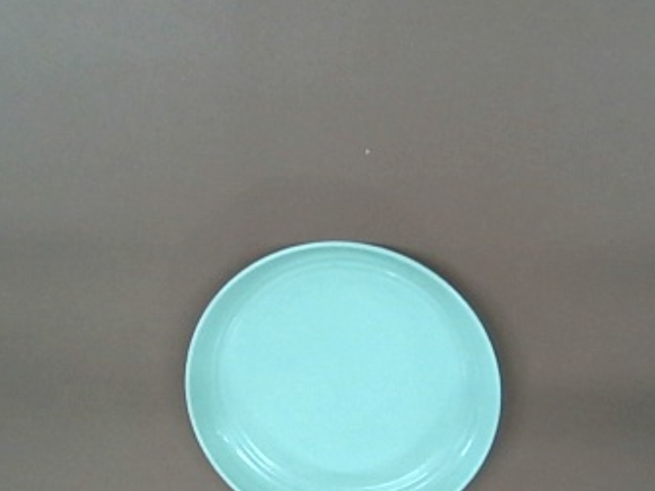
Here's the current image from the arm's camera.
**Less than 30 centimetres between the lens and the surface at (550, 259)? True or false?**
False.

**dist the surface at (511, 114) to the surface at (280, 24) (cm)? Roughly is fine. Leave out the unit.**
14

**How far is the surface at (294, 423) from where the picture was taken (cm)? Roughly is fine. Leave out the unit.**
49

